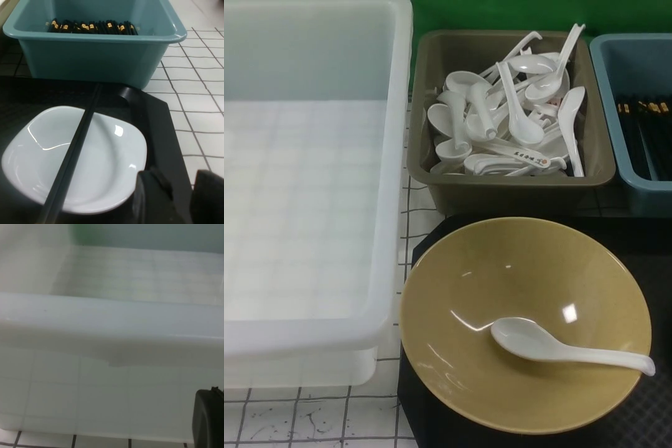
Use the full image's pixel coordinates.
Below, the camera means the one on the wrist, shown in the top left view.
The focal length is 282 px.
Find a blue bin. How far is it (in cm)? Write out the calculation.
Position in the image: (95, 59)
Opposite edges: (20, 44), (168, 44)
Size in pixels = 168 − 20 = 148 px
Physical size ≈ 18.6 cm
Distance from the camera = focal length × physical size / size in pixels = 282 × 18.6 / 148 = 35.4 cm
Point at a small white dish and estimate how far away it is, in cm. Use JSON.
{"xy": [111, 162], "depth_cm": 29.6}
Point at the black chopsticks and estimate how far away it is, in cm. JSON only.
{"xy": [74, 152], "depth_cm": 28.1}
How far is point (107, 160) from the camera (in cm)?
30.1
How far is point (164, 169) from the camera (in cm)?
26.0
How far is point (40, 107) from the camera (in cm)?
38.0
